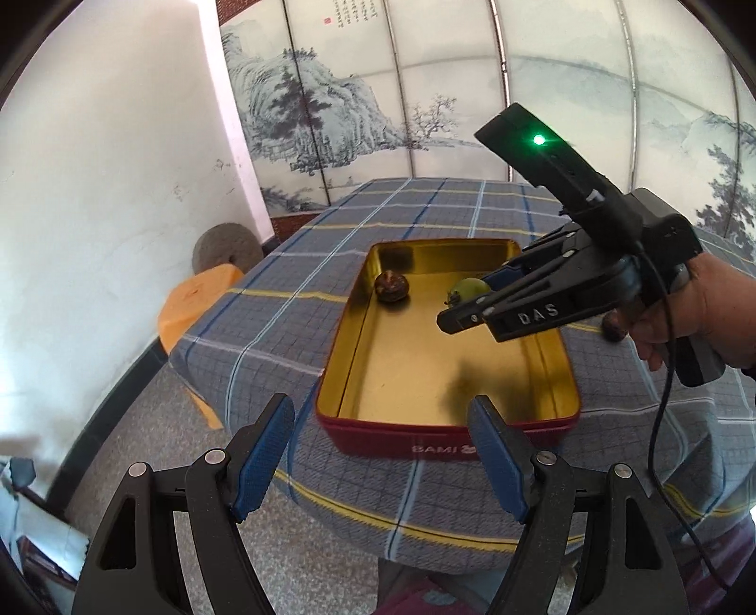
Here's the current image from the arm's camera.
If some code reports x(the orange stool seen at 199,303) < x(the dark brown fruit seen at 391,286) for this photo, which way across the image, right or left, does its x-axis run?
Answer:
Right
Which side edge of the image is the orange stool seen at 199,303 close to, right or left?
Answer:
Left
